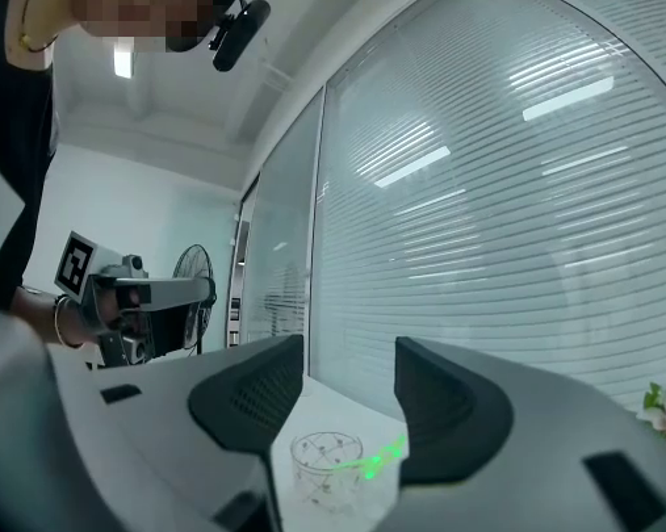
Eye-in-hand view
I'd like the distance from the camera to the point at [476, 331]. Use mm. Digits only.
321

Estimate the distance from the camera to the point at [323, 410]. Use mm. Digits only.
502

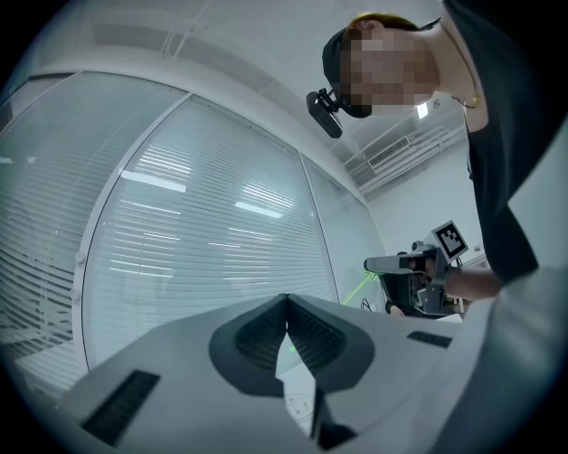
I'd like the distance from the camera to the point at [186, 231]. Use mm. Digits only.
404

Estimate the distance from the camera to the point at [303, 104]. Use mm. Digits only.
1633

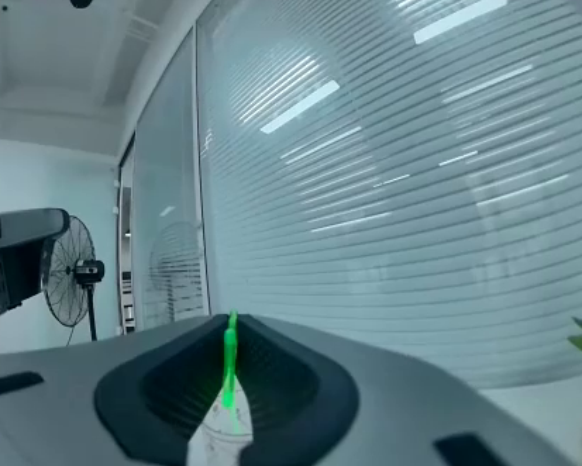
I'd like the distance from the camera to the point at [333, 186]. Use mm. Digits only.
431

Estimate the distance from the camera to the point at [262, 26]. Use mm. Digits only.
521

